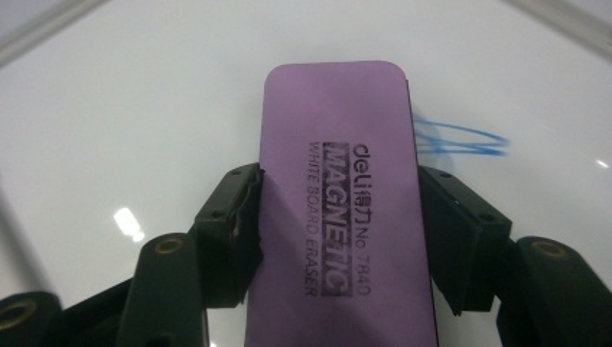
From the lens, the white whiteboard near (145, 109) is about 15 centimetres away.
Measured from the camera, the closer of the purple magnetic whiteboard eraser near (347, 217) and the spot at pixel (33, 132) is the purple magnetic whiteboard eraser near (347, 217).
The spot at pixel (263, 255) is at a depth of 8 centimetres.
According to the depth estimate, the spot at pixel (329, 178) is 9 centimetres from the camera.
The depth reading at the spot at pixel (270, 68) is 15 centimetres.
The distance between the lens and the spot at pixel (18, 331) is 5 centimetres.
